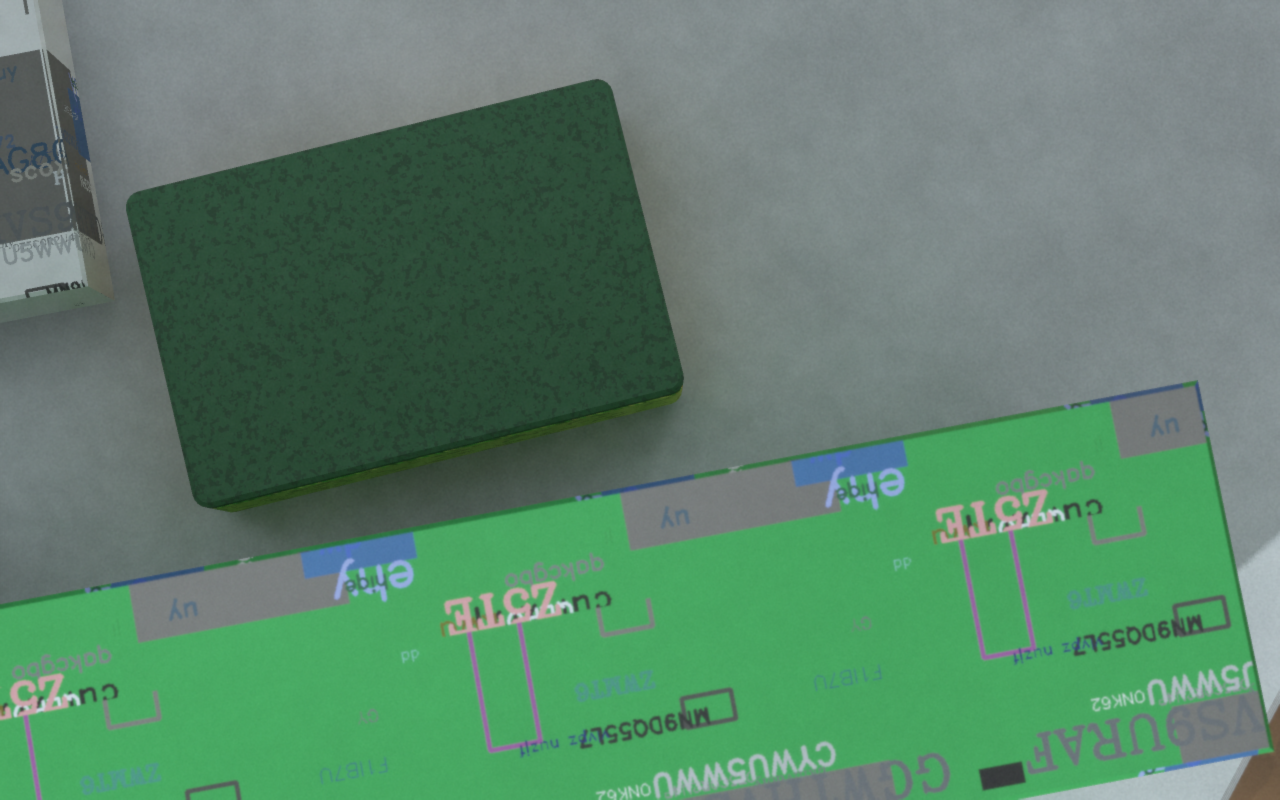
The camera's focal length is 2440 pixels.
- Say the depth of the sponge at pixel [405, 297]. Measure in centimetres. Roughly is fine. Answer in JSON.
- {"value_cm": 50}
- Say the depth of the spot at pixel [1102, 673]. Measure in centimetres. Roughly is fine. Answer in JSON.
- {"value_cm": 36}
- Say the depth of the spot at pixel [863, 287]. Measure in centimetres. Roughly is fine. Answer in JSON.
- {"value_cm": 53}
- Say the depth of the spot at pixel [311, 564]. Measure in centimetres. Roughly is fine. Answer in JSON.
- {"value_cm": 36}
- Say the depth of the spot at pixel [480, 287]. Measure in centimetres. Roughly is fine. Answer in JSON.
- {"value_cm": 50}
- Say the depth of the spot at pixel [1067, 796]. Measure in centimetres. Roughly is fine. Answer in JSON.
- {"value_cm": 52}
